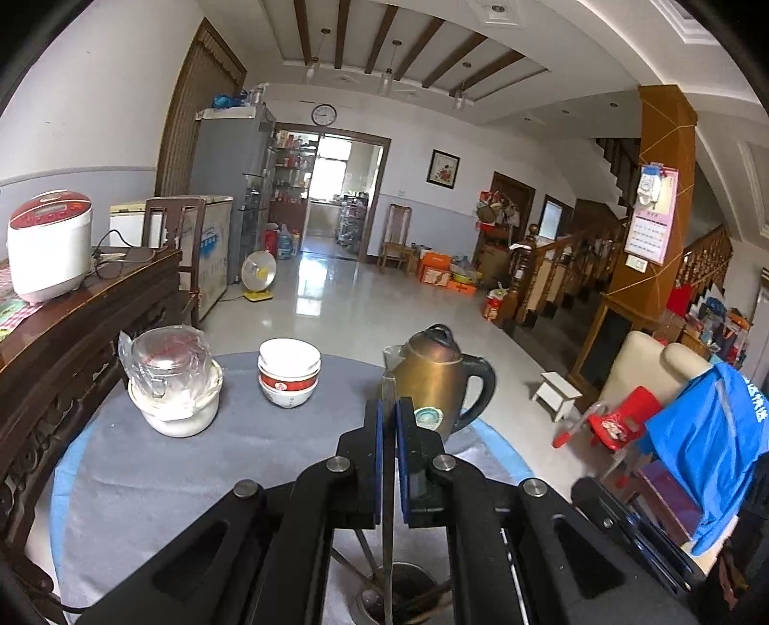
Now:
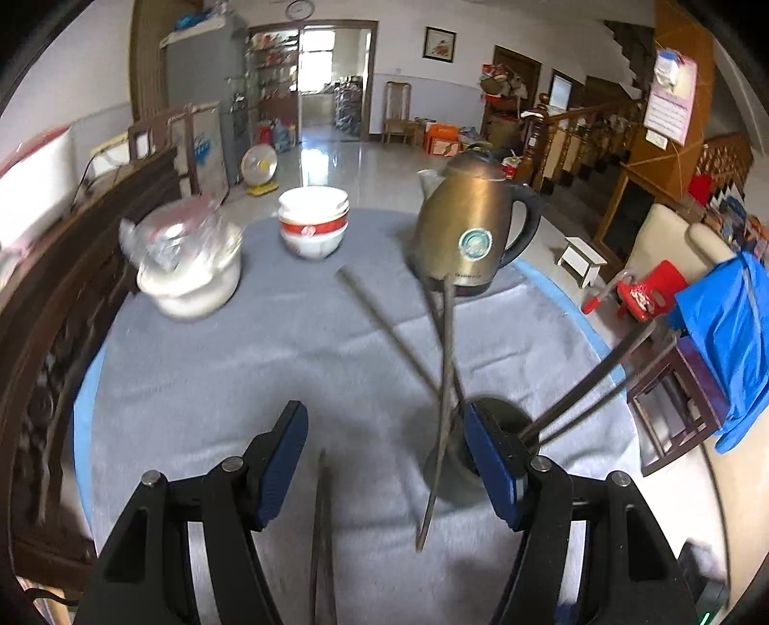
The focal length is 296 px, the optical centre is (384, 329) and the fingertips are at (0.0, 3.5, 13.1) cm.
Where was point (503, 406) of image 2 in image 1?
[416, 572]
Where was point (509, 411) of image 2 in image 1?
[417, 576]
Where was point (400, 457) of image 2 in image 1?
[334, 593]
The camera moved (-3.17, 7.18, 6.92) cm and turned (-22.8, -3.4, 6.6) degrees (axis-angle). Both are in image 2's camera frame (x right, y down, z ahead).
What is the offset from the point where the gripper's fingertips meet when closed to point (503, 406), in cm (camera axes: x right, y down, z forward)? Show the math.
In image 1: (416, 572)
Lens distortion: significant, but it mostly cancels in the depth
Without the rotation = (416, 572) rotated by (22.8, 3.4, -6.6) degrees = (443, 414)
Disparity in x = 443 − 503 = -60 px
Pixels from centre = 443 − 384 = 59 px
Depth = (focal length × move right − pixels from centre × move ahead) ÷ disparity = (296 × (-3.17) − 59 × 6.92) ÷ (-60) = (-938.32 − 408.28) ÷ (-60) = -1346.6 ÷ (-60) = 22.4 cm
Right of the camera ≈ 9.9 cm
Down from the camera ≈ 6.3 cm
From the fingertips = (right, down, depth) − fingertips = (9.9, 6.3, 22.4) − (0.0, 3.5, 13.1) = (9.9, 2.8, 9.3) cm
Between the fingers? no
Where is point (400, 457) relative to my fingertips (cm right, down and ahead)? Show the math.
In image 1: (334, 593)
Lens distortion: too large to triangulate
Estimated depth ≈ 28.6 cm
Right of the camera ≈ 1.7 cm
Down from the camera ≈ 13.2 cm
From the fingertips = (right, down, depth) − fingertips = (1.7, 13.2, 28.6) − (0.0, 3.5, 13.1) = (1.7, 9.7, 15.5) cm
Between the fingers? no
